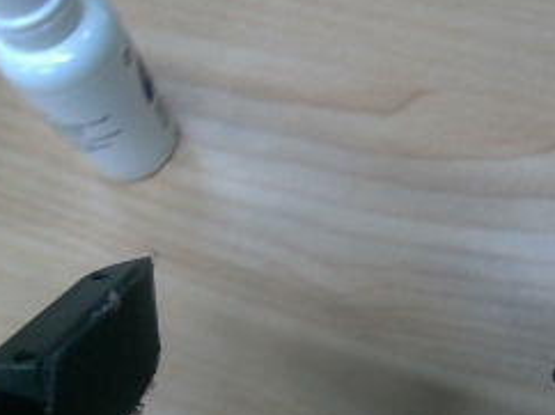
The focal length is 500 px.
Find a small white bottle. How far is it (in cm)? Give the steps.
Location: (65, 53)
Edges: (27, 99), (129, 42)
Size in the image = sqrt((129 - 27)**2 + (99 - 42)**2) = 117 px
Physical size ~ 2.8 cm
Depth = focal length * physical size / size in the image = 500 * 2.8 / 117 = 12.0 cm
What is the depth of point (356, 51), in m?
0.17
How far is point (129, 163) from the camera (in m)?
0.15
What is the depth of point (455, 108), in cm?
16.1
